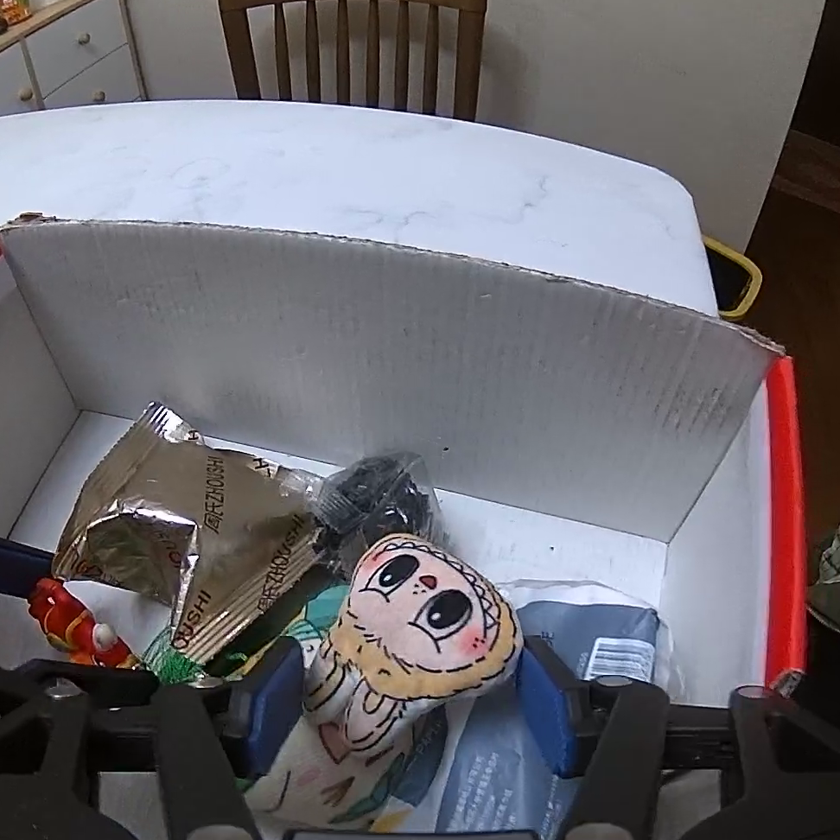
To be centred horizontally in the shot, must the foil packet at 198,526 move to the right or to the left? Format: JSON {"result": "right"}
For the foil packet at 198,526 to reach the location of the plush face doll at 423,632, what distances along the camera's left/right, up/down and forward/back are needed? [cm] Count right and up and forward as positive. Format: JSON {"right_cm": 7.0, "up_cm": -1.9, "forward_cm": -6.5}
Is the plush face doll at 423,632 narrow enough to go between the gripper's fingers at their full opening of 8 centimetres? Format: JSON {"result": true}
